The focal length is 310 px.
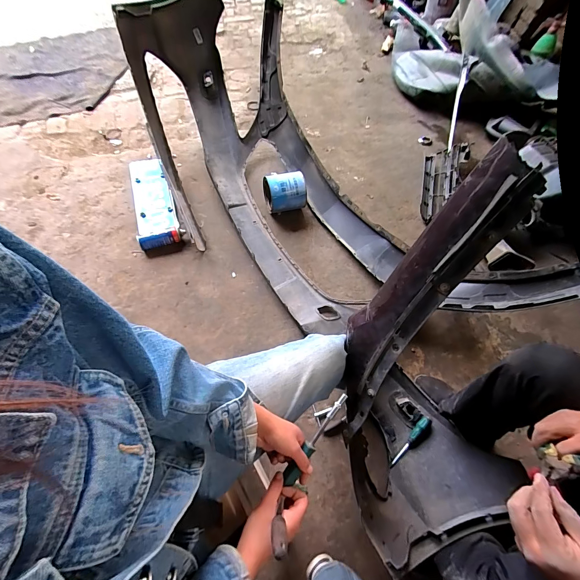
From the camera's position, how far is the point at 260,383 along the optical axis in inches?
21.25

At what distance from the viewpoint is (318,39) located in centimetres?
203.1

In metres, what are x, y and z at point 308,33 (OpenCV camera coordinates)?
(0.124, -1.697, 2.051)

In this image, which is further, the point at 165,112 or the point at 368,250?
the point at 165,112

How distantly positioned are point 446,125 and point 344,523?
6.218ft

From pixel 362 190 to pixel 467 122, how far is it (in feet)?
2.50

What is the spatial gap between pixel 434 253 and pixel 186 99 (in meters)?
1.74

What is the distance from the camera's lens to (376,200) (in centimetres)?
144.3

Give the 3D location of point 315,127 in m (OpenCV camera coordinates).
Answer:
(0.140, -0.892, 1.696)

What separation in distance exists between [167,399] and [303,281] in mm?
892

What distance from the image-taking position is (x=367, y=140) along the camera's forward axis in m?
1.64

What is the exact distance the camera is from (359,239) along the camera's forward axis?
1.29m

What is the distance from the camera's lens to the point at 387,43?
201.6 cm

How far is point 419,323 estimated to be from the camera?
0.60m

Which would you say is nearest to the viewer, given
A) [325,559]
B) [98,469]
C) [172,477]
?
[98,469]

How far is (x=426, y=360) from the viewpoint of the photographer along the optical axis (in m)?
1.11

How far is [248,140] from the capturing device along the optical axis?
4.792 feet

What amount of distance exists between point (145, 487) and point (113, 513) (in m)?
0.03

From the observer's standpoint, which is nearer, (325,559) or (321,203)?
(325,559)

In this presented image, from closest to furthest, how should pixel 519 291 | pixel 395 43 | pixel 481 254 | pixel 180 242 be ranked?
pixel 481 254 < pixel 519 291 < pixel 180 242 < pixel 395 43

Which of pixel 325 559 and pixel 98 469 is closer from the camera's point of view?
pixel 98 469

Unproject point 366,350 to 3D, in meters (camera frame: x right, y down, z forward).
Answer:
(0.168, 0.133, 0.675)

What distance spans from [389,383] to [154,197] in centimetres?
120.7
